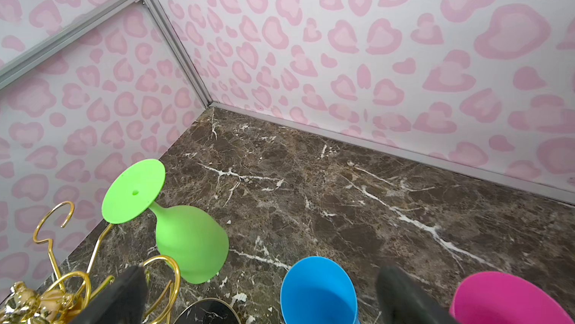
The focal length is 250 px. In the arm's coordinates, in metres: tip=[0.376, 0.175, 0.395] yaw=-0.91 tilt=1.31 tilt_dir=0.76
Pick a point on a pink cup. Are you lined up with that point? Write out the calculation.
Pink cup: at (508, 313)
Where the gripper would land if lowered vertically: below the picture
Error right in the picture ≈ 0.173 m
Error up in the picture ≈ 0.037 m
Picture right, in the arm's axes = (cos(yaw), sin(yaw)) = (cos(-0.91), sin(-0.91)) = (0.614, -0.790)
Picture up, in the arm's axes = (-sin(yaw), cos(yaw)) = (0.790, 0.614)
Move = error right × picture right + error up × picture up = 0.173 × (0.614, -0.790) + 0.037 × (0.790, 0.614) = (0.135, -0.114) m
Goal = tip + move = (0.376, 0.175) + (0.135, -0.114) = (0.511, 0.061) m
Length of the move = √(0.135² + (-0.114)²) = 0.177 m
Lined up (within 0.02 m)? 0.177 ≥ 0.02, so no
